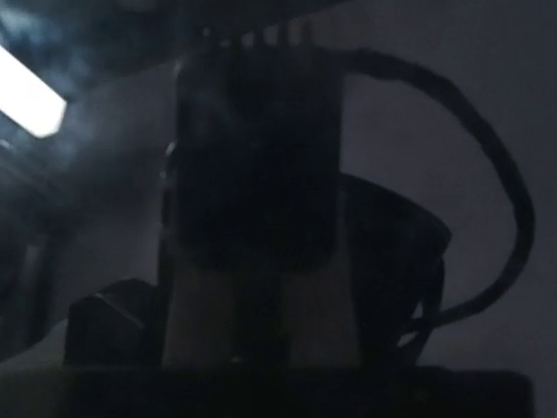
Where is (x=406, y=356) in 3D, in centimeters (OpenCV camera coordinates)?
(1.4, 1.6, 7.5)

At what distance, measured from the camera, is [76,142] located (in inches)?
2.89

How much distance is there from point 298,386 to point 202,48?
38 millimetres

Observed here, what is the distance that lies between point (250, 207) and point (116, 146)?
0.016 metres

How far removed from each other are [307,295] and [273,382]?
0.011 metres

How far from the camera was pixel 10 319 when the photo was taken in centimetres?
7.5

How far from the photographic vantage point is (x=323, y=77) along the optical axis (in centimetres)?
7.1

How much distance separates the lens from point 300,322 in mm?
75

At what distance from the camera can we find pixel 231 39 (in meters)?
0.071

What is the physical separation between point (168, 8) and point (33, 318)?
38 millimetres

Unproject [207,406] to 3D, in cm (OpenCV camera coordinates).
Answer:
(-0.8, 2.2, 7.6)

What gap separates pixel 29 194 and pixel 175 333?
0.023 metres

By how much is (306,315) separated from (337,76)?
2.6 centimetres

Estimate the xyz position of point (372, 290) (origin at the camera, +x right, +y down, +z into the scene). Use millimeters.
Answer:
(10, 9, 74)

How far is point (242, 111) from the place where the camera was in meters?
0.072

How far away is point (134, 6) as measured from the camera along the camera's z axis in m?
0.071

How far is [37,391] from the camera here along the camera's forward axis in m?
0.077

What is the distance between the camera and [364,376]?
7.5 cm
